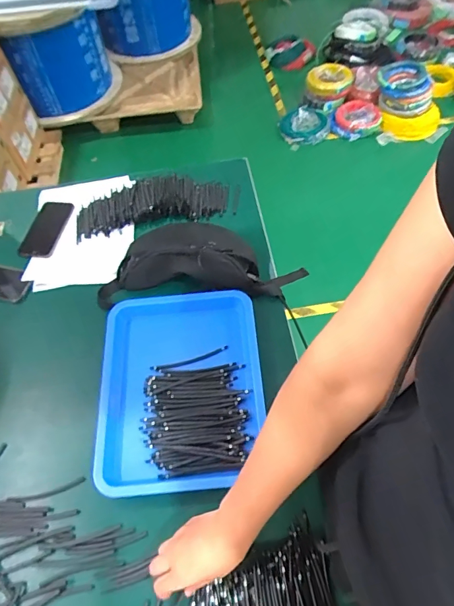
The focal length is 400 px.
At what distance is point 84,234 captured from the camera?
870 mm

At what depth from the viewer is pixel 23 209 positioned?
92.6 centimetres

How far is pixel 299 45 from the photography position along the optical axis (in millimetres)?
2479

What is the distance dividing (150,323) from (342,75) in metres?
1.999

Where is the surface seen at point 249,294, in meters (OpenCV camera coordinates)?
(0.042, -0.017, 0.759)

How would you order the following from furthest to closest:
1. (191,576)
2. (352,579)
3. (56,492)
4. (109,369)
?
(109,369)
(56,492)
(191,576)
(352,579)

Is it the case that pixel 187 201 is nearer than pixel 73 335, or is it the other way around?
pixel 73 335

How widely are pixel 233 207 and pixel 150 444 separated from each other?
1.771 ft

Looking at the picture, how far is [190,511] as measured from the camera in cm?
56.9

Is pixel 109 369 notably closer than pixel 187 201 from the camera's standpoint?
Yes

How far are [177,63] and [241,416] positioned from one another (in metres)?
2.303

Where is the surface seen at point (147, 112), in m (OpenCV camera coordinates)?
(-0.425, -1.016, 2.114)

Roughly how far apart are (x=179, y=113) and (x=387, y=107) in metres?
1.083

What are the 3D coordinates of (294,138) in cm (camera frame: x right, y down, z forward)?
(36.2, -88.1, 211.8)

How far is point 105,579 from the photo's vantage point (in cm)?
53.9

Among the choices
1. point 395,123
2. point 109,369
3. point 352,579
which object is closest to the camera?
point 352,579

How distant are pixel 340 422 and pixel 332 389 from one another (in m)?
0.037

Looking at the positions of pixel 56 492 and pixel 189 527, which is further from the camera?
pixel 56 492

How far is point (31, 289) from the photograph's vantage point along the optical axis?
2.641ft

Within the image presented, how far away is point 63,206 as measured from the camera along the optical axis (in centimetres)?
94.2

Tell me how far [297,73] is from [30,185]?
1.793 metres

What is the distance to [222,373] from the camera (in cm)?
67.6

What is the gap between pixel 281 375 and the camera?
76.5 centimetres
